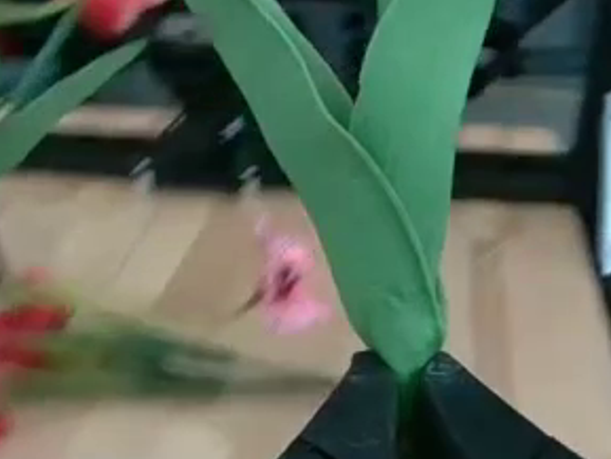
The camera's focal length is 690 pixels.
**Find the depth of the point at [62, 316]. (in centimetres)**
46.3 cm

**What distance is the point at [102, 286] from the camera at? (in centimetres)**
54.3 cm

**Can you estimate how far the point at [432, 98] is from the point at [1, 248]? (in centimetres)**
56.0 cm

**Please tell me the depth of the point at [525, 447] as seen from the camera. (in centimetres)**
7.0 cm

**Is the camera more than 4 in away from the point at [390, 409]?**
no

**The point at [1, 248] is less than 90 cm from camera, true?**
yes

